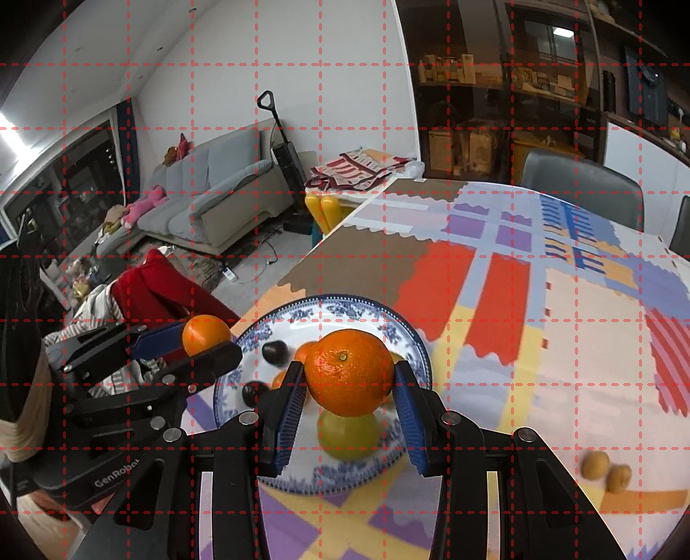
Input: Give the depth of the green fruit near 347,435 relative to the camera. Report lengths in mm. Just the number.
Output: 169
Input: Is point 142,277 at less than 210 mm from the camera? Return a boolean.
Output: false
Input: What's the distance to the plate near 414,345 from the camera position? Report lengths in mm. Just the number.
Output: 248
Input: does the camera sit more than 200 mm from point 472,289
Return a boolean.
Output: true
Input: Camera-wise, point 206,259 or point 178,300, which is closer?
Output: point 178,300
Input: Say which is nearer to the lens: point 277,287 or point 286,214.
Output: point 277,287
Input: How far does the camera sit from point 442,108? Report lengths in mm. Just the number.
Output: 956
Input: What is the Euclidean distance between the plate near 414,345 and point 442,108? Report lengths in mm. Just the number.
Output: 1224
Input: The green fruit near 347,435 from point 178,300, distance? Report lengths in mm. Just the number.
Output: 407
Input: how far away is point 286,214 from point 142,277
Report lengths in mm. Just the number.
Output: 1906
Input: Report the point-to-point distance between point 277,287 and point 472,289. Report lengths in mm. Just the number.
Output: 261
